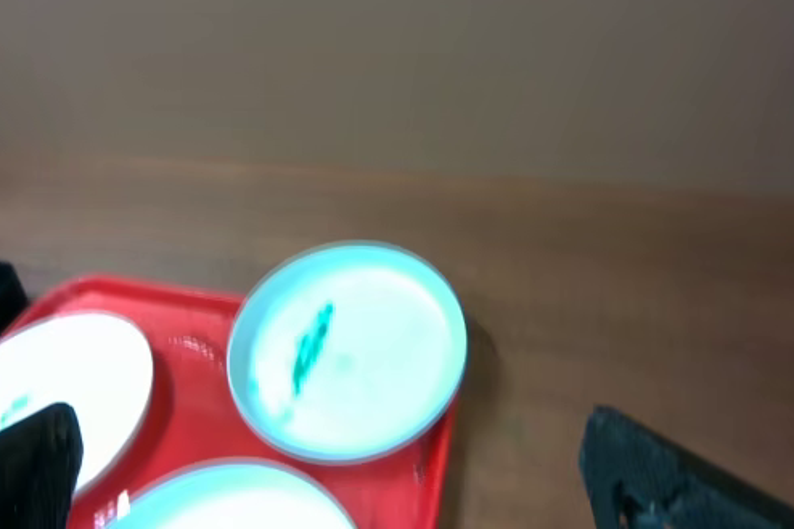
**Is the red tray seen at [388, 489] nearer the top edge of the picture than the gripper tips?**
no

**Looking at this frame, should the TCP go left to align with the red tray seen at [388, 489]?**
no

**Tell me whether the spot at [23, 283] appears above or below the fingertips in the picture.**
above

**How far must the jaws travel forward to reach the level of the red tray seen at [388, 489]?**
approx. 16.6 cm

